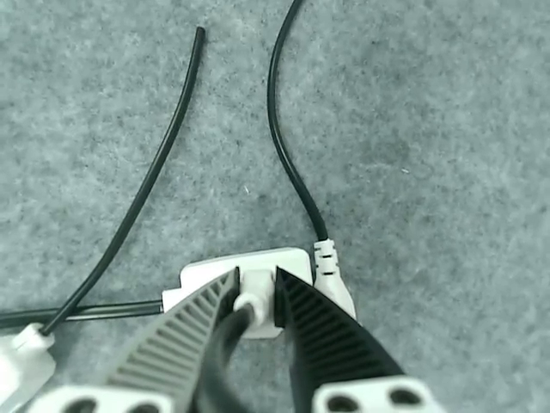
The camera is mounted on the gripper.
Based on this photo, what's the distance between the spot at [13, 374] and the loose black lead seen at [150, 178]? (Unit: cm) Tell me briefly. roughly 7.9 cm
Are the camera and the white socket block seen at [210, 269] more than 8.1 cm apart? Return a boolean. True
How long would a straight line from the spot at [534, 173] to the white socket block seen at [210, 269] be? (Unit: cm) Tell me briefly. ~17.0 cm
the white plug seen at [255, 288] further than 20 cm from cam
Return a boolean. False
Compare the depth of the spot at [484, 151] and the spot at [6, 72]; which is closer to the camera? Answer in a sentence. The spot at [6, 72] is in front.
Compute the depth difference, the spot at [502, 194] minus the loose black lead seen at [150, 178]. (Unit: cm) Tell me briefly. 4.4 cm behind.
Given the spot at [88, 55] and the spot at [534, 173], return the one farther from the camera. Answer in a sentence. The spot at [534, 173] is further.
